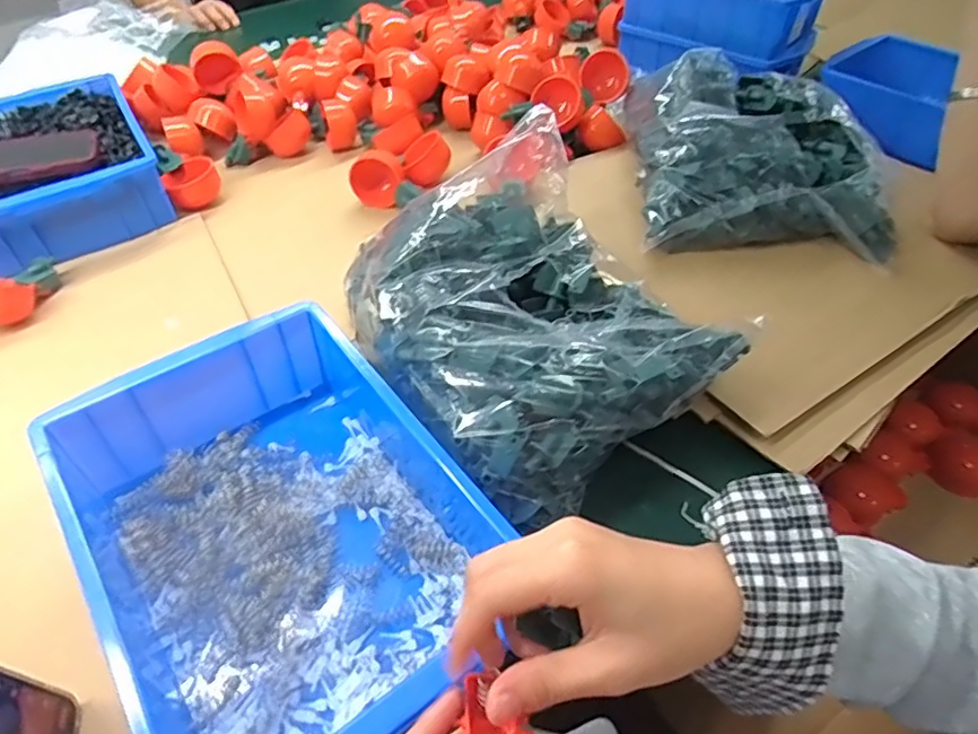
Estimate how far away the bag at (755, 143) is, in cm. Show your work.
Edges: (636, 155), (884, 156)
Physical span ≈ 27.5 cm
Span in pixels = √((884 - 636)² + (156 - 155)²) = 248 px
Focal length ≈ 650 px
Distance = focal length × physical span / span in pixels = 650 × 27.5 / 248 = 72.1 cm
